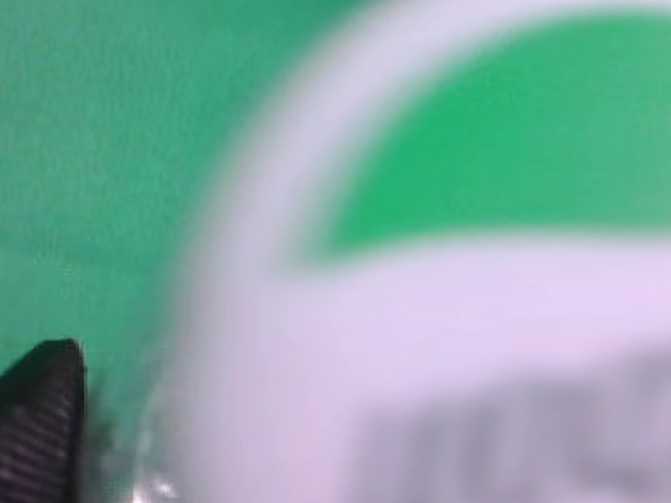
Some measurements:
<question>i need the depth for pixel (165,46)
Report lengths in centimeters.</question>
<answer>23.5 centimeters.</answer>
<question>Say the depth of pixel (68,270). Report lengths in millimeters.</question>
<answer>212 millimeters.</answer>
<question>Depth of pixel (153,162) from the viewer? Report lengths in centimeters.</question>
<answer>22.4 centimeters.</answer>
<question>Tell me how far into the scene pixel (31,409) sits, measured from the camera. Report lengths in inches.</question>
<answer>3.7 inches.</answer>
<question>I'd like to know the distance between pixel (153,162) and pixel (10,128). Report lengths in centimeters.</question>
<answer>4.0 centimeters.</answer>
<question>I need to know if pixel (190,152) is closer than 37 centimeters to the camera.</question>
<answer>Yes.</answer>
